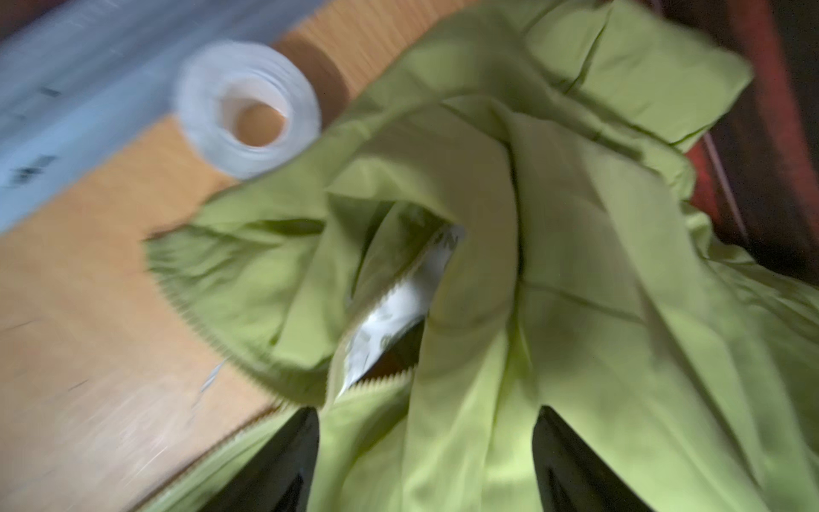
gripper lateral delta to the white tape roll near (248, 111) (m): left 0.086
fingertip plane to the white tape roll near (248, 111) (m): 0.100
the white tape roll near (248, 111) vertical misalignment, end effector frame (m): up 0.086
